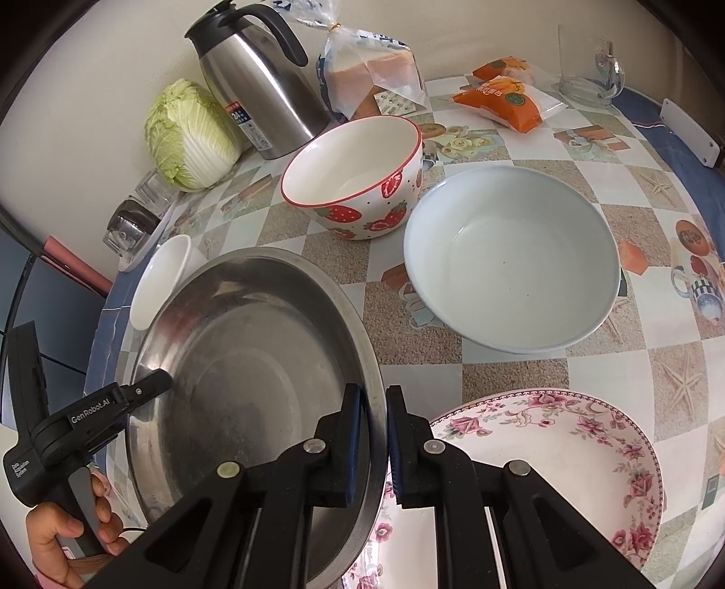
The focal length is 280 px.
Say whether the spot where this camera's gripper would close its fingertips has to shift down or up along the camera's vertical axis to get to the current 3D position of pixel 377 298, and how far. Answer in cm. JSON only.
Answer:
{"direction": "up", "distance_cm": 5.1}

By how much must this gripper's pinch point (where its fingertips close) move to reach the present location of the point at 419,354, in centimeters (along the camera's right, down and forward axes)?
(3.1, -1.5, 4.0)

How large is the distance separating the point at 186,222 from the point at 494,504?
21.01 inches

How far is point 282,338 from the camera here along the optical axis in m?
0.17

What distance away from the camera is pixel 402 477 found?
0.228ft

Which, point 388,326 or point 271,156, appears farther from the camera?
point 271,156

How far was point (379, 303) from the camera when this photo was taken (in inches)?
7.58

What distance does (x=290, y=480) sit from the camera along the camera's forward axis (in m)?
0.06

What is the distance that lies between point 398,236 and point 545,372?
14.4 cm

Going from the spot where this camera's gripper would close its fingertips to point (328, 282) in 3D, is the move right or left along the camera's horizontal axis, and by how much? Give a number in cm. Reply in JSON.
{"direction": "left", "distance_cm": 2.1}

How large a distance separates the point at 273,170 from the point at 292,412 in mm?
337

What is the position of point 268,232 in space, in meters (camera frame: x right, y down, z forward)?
(-0.105, -0.093, 0.275)

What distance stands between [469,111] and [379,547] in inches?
16.48

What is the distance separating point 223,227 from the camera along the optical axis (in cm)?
32.2

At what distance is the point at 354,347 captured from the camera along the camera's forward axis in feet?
0.39

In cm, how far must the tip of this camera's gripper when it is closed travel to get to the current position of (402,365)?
4.6

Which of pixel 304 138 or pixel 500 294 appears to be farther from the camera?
pixel 304 138

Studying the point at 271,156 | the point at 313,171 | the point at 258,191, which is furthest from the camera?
the point at 271,156

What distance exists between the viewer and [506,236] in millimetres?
151

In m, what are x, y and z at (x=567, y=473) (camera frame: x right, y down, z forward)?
(0.108, 0.083, 0.104)

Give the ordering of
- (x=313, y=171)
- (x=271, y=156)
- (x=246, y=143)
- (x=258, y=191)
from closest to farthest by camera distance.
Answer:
(x=313, y=171)
(x=258, y=191)
(x=271, y=156)
(x=246, y=143)

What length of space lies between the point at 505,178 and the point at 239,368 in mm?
216

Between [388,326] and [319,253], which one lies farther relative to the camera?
[319,253]

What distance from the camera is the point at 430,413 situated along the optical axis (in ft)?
0.50

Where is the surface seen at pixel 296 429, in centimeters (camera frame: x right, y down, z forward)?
(-4.2, 6.6, 15.3)

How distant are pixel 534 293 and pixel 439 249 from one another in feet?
0.21

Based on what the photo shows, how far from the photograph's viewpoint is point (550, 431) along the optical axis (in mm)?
114
